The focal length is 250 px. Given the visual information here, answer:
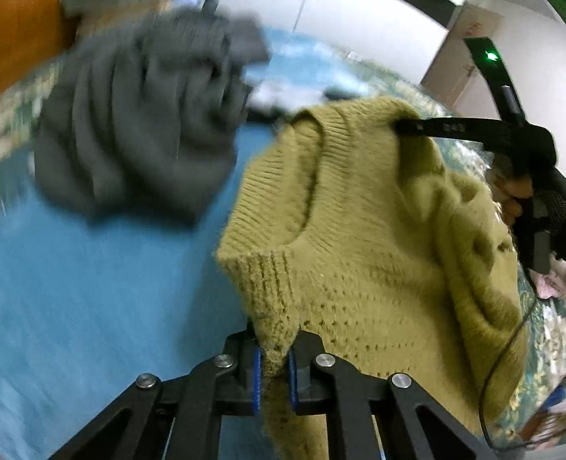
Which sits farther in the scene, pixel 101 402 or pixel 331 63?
pixel 331 63

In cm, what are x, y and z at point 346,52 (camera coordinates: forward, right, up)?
(116.9, 39.1, 107.0)

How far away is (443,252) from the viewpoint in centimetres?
18.6

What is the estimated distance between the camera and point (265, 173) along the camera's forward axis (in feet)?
0.42

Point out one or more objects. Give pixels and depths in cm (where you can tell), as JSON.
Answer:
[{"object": "mustard knit sweater", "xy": [372, 254]}, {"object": "blue bedspread", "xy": [80, 295], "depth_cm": 13.4}, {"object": "neckline", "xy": [337, 156], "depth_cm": 14.8}, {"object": "crumpled grey garment", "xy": [136, 132], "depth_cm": 15.0}]

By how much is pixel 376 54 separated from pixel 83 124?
193.0 cm

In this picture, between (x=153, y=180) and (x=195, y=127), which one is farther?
(x=195, y=127)

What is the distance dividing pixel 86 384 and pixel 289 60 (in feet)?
2.79

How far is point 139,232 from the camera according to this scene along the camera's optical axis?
18.0cm

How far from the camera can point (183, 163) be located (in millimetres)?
176

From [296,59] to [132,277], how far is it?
812 mm

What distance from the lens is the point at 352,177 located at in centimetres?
15.5

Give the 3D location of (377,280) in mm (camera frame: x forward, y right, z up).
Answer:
(148, 61, -31)

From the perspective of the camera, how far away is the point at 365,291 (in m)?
0.14

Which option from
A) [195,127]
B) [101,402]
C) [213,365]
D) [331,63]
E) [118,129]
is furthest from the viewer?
[331,63]

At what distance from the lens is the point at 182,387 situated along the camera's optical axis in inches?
2.30

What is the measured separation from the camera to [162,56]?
6.32 inches

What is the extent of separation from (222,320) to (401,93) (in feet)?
3.47
